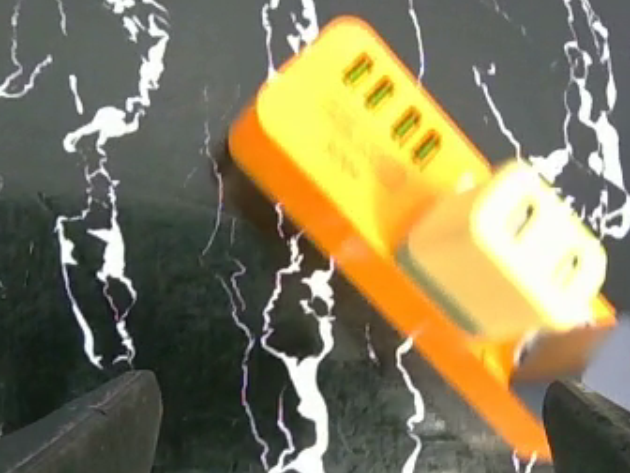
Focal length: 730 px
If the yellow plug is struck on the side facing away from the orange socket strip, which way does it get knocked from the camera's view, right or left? left
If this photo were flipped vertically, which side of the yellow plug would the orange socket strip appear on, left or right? left
